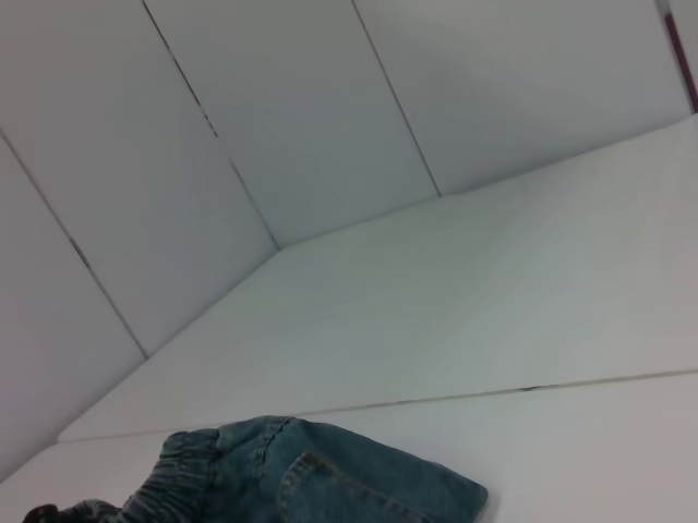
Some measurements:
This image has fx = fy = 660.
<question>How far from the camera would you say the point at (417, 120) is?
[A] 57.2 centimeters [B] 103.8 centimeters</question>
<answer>[B] 103.8 centimeters</answer>
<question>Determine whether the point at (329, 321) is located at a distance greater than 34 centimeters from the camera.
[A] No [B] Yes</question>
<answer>[B] Yes</answer>
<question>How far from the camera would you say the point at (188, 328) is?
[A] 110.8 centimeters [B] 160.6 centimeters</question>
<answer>[A] 110.8 centimeters</answer>
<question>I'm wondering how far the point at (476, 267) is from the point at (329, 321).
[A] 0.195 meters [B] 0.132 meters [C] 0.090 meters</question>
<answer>[A] 0.195 meters</answer>
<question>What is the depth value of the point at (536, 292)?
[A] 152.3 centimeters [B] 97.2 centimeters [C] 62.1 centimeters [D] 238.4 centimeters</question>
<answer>[C] 62.1 centimeters</answer>
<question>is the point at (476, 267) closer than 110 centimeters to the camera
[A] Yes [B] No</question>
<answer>[A] Yes</answer>
